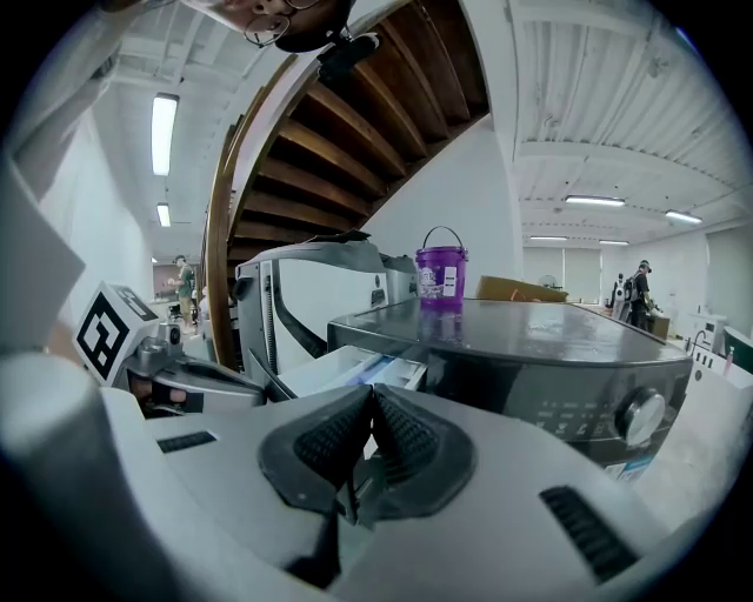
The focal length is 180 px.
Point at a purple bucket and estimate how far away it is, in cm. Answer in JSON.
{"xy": [441, 269], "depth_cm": 48.9}
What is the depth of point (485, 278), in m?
0.950
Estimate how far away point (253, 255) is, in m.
1.443
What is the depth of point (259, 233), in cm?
130.2
